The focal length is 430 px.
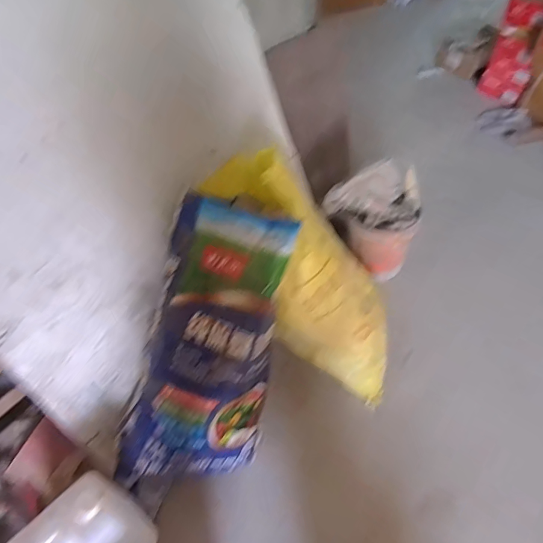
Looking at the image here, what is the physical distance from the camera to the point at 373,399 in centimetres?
168.1

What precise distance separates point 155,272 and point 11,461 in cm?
85.8

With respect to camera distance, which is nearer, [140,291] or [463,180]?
[140,291]

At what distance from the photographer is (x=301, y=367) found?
1.705 meters

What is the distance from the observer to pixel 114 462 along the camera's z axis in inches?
55.06

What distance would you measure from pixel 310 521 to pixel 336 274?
34.83 inches

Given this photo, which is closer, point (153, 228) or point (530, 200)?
point (153, 228)

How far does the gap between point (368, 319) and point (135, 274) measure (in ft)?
2.548

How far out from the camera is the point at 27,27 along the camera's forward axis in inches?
50.71

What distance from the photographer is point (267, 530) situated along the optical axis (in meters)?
1.500

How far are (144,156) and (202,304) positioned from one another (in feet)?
1.726

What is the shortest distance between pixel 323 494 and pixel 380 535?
23.0 centimetres

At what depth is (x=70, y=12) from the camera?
52.99 inches

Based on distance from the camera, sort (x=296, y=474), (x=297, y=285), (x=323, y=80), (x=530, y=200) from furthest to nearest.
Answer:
(x=530, y=200)
(x=323, y=80)
(x=296, y=474)
(x=297, y=285)

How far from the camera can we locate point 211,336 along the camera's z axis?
1.184 meters

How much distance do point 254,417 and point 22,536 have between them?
0.675 m

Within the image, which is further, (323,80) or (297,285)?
(323,80)

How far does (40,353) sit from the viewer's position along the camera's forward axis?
1.234 m

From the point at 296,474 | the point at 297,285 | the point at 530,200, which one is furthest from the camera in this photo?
the point at 530,200

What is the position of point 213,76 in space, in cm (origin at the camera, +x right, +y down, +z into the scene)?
(-19.9, -66.6, 147.9)

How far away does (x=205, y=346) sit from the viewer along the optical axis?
3.880ft

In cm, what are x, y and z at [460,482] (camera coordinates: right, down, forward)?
(66.6, 74.2, 152.2)

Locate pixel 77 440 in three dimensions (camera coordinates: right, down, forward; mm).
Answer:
(-613, 535, 1371)
